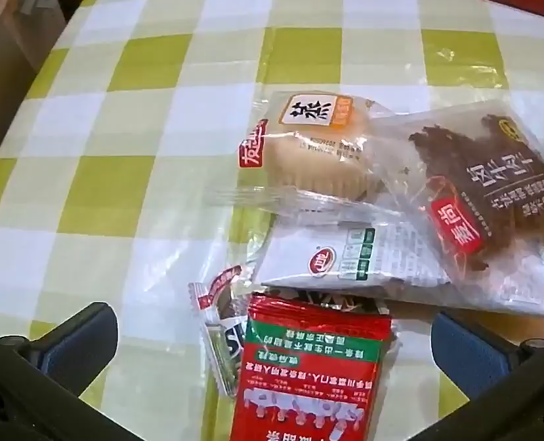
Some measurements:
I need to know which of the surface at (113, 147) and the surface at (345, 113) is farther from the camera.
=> The surface at (113, 147) sits farther back.
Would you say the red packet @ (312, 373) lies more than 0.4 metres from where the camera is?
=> no
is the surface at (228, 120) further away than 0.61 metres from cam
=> no
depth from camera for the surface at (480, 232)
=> 0.190 metres or so.
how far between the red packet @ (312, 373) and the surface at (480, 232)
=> Around 0.091 metres.
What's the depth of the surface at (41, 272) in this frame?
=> Looks like 0.267 metres.
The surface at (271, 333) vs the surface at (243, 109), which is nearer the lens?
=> It's the surface at (271, 333).
